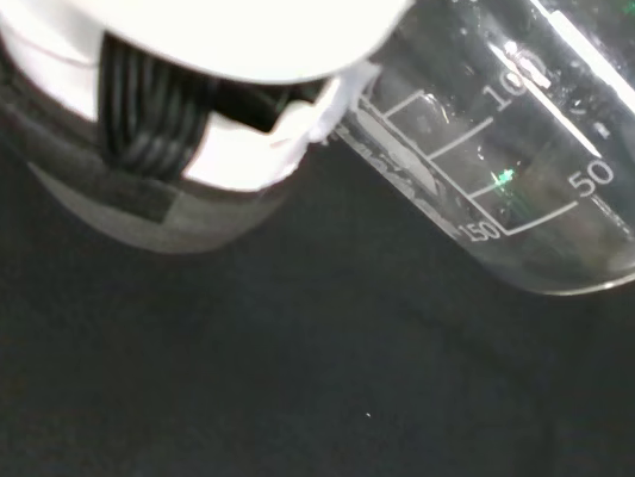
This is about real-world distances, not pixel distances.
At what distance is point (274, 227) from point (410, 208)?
0.057 m

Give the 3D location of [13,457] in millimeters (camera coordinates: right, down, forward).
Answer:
(-93, 67, 228)

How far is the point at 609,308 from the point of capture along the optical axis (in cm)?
32.4

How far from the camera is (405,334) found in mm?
284

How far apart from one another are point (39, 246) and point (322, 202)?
99 mm

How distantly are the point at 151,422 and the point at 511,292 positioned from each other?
15.4cm

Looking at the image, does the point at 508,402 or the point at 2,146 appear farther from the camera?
the point at 508,402

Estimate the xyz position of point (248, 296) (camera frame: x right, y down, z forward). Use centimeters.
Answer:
(-2.5, 2.1, 26.0)

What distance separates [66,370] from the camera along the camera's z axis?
0.236 meters

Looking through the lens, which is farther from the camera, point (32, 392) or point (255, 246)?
point (255, 246)

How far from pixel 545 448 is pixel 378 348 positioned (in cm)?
9.0

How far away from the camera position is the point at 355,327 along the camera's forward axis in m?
0.276

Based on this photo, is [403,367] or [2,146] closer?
[2,146]

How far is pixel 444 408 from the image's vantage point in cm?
28.9

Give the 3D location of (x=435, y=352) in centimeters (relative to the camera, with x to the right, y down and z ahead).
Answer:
(4.7, 4.5, 28.9)

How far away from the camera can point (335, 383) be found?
271 mm

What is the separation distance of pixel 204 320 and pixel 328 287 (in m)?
0.048

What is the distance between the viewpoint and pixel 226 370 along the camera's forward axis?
25.6cm

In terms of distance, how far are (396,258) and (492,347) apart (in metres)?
0.058

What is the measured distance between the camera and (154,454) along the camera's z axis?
0.245 meters

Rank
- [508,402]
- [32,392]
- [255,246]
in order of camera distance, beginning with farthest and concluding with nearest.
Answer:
[508,402] → [255,246] → [32,392]

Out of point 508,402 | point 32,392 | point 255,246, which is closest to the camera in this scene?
point 32,392

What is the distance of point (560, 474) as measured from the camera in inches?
12.13
